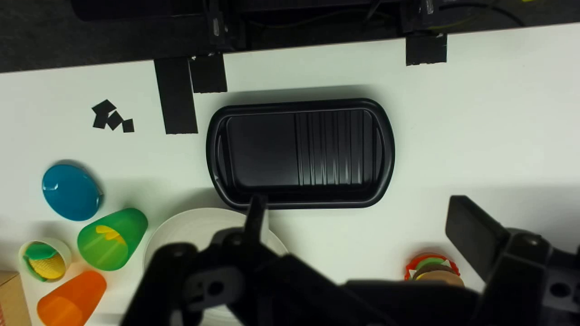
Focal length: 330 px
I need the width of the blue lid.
3.9 in.
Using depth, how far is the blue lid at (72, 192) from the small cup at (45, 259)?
4.4 in.
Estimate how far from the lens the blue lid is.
21.0 in.
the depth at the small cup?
20.7 in.
